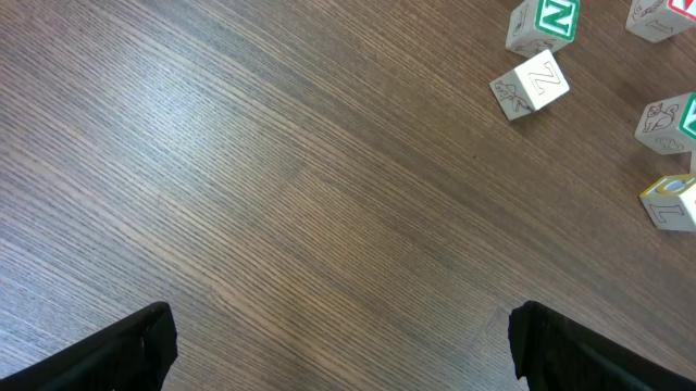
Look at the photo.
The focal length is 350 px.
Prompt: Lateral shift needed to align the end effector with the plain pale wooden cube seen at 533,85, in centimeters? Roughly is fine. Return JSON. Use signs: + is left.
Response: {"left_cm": -12}

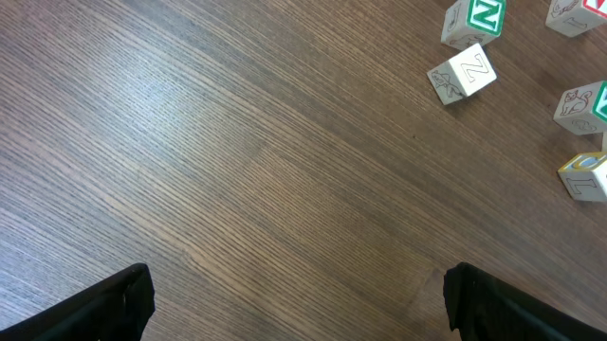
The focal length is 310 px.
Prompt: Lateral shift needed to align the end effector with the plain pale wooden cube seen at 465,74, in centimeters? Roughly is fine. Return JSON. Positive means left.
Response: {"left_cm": -12}

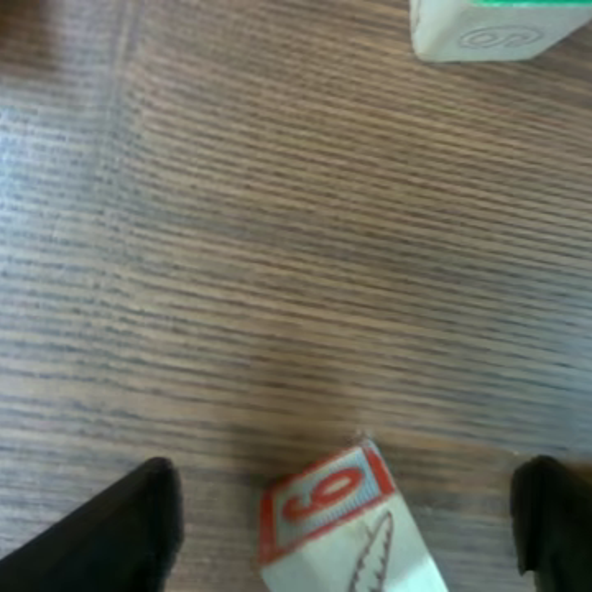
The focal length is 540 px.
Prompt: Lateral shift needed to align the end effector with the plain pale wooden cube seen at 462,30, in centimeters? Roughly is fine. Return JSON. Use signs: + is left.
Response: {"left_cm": -2}

